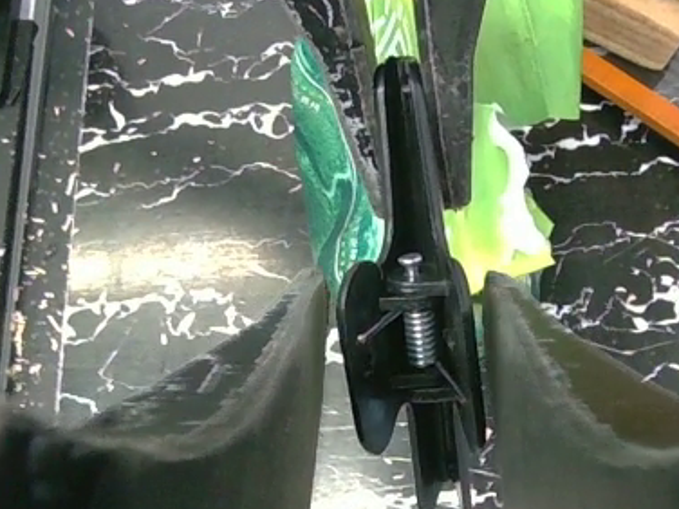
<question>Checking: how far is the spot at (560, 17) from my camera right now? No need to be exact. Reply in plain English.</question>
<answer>That's 285 millimeters.</answer>
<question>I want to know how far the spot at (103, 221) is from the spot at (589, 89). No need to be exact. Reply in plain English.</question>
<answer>Somewhere around 342 millimeters.</answer>
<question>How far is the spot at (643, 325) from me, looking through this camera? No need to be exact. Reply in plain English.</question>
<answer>It's roughly 427 millimeters from the lens.</answer>
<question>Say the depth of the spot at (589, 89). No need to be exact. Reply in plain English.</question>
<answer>The camera is 473 millimeters from the spot at (589, 89).</answer>
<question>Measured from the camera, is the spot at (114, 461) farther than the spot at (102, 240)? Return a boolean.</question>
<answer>false</answer>
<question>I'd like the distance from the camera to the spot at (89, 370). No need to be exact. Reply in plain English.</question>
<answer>The spot at (89, 370) sits about 458 millimeters away.</answer>
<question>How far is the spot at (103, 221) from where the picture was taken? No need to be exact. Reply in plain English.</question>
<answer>Close to 484 millimeters.</answer>
